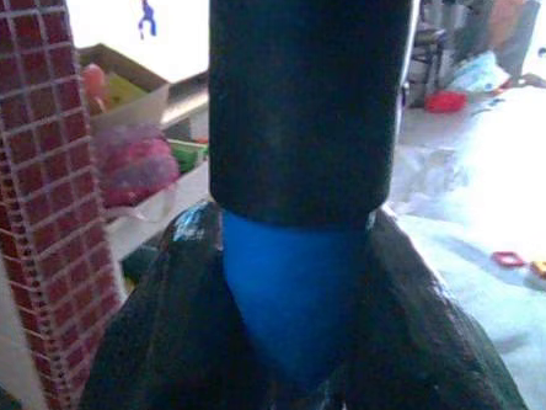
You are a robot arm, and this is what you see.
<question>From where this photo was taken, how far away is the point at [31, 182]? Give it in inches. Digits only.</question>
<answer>28.0</answer>
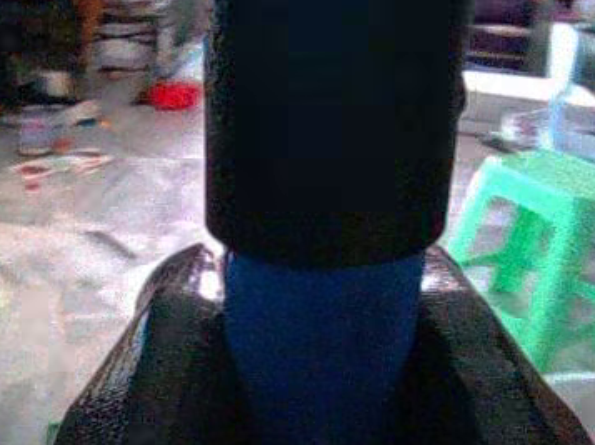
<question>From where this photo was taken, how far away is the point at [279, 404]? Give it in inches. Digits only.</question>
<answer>2.6</answer>
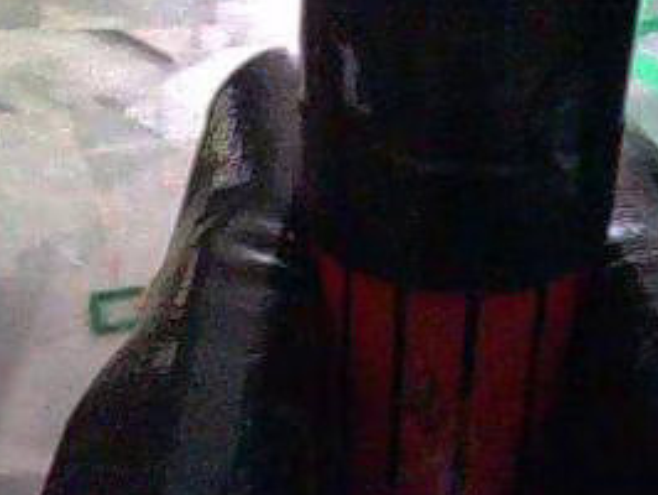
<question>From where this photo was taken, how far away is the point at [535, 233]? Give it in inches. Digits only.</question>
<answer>2.7</answer>
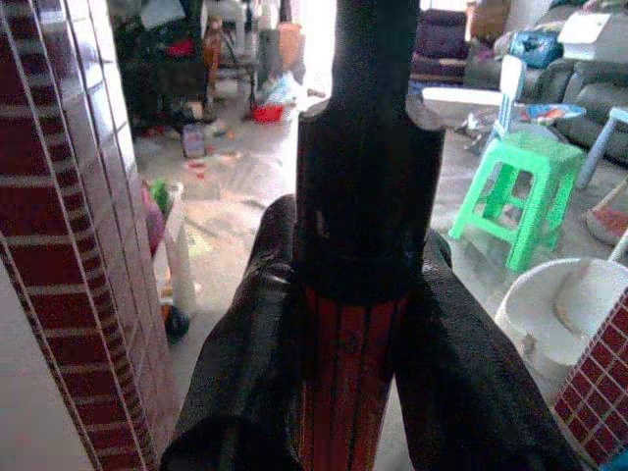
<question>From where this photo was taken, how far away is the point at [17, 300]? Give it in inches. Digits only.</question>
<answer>13.1</answer>
